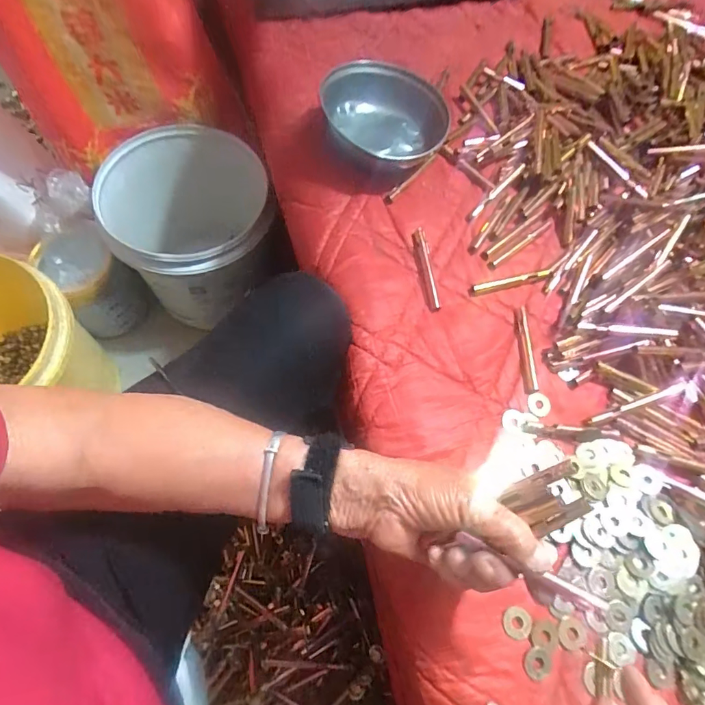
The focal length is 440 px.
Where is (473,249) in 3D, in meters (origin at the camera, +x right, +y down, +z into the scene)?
(0.127, -0.109, 0.467)

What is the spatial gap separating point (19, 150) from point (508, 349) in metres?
0.981

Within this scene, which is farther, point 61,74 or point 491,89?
point 61,74

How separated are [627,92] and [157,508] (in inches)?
27.92

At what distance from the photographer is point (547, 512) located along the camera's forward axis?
27.3cm

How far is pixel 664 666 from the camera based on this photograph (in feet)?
1.092

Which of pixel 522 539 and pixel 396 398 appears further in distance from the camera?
pixel 396 398

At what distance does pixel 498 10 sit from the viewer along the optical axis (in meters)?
0.604

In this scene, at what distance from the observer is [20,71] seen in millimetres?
688

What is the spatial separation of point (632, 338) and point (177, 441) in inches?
15.91

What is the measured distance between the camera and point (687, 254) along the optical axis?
457 millimetres

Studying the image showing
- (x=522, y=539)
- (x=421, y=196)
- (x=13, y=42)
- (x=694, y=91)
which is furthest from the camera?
(x=13, y=42)

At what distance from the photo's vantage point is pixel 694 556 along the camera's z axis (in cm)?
35.2

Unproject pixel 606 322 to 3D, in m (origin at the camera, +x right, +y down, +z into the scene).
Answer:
(0.242, -0.029, 0.422)

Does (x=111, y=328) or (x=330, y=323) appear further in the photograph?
(x=111, y=328)

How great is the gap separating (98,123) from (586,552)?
3.063 ft

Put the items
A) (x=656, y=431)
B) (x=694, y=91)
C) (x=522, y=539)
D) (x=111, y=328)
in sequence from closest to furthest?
(x=522, y=539) → (x=656, y=431) → (x=694, y=91) → (x=111, y=328)

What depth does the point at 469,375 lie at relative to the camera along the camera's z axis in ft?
1.357

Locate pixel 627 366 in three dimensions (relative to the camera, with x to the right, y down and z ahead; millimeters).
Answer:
(266, 14, 429)

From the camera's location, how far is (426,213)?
475mm

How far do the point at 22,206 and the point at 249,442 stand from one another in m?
0.760

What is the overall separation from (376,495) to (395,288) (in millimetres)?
223

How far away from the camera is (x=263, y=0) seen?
2.391 feet
